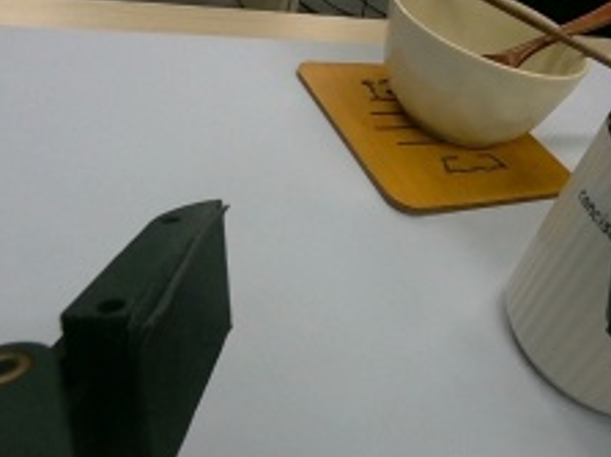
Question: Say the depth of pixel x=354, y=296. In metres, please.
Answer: Approximately 0.240 m.

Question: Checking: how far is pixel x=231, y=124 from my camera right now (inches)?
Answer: Approximately 12.2 in.

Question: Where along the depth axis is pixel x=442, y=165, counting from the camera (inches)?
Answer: Approximately 12.6 in.

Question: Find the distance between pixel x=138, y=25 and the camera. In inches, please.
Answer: Approximately 15.7 in.

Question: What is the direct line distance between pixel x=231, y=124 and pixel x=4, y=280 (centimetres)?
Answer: Approximately 13.7 cm.

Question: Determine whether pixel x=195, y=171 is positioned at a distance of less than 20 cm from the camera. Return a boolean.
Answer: False

